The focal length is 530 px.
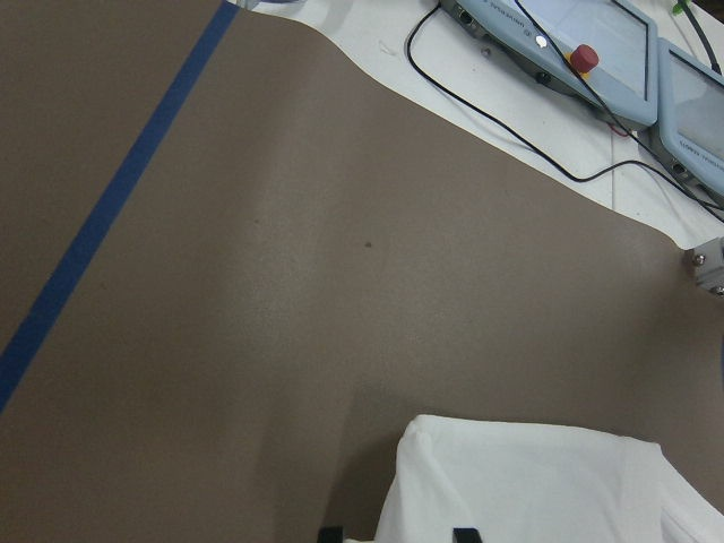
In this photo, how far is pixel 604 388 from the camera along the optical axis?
31.3 cm

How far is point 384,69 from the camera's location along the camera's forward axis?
1.646 feet

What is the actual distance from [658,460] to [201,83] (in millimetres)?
334

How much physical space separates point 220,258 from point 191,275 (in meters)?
0.016

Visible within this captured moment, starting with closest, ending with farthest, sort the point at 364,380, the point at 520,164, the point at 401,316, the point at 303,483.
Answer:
1. the point at 303,483
2. the point at 364,380
3. the point at 401,316
4. the point at 520,164

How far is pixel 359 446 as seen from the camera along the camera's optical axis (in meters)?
0.236

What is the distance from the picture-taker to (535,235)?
1.116 ft

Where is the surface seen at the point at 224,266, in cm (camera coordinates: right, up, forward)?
(-6.4, 0.4, 24.3)

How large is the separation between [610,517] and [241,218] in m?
0.247

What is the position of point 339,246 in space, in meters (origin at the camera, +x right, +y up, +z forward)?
(-0.012, 0.015, 0.275)

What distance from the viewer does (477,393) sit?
0.274 metres

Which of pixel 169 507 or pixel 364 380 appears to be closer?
pixel 169 507

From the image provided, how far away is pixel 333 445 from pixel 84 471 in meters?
0.097

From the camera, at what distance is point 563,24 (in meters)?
0.611

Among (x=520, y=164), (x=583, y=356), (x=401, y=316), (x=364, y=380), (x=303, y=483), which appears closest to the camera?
(x=303, y=483)

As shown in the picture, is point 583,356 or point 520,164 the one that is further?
point 520,164

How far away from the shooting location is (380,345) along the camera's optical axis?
261mm

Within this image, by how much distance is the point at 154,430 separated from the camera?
204mm

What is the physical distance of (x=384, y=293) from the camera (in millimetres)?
274

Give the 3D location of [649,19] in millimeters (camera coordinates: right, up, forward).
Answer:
(390, 346, 710)

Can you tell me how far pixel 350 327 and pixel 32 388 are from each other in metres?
0.134

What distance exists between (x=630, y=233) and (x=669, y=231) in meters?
0.258

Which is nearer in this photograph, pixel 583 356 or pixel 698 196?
pixel 583 356
